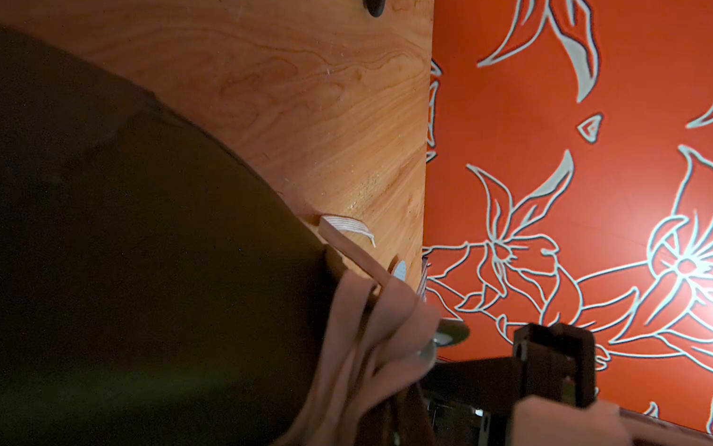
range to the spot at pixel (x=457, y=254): 65 cm
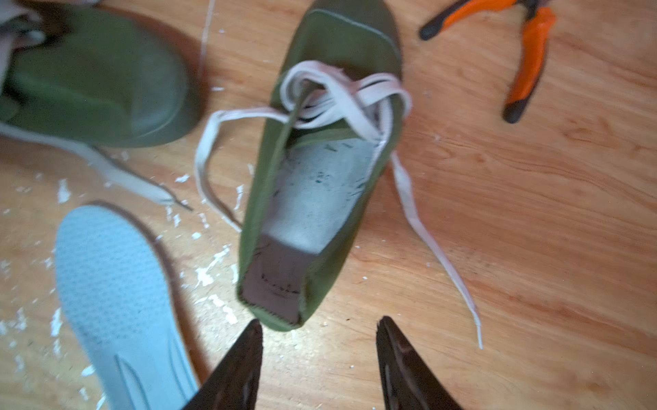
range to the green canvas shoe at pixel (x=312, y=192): 20 cm
